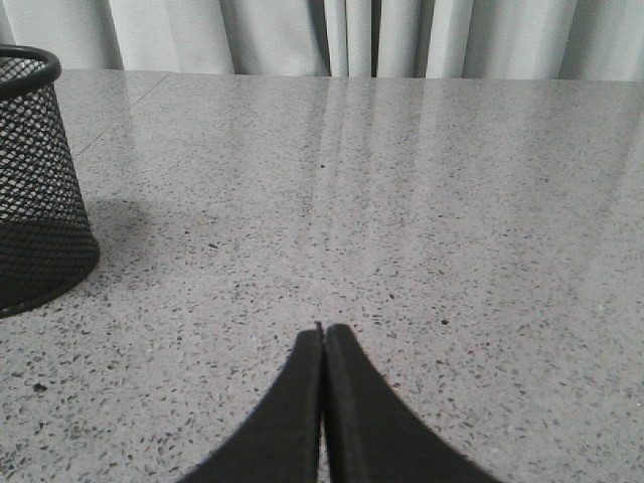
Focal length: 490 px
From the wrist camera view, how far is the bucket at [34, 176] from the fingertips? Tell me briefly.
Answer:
Straight-line range from the fingertips to the bucket at [34, 176]: 16 centimeters.
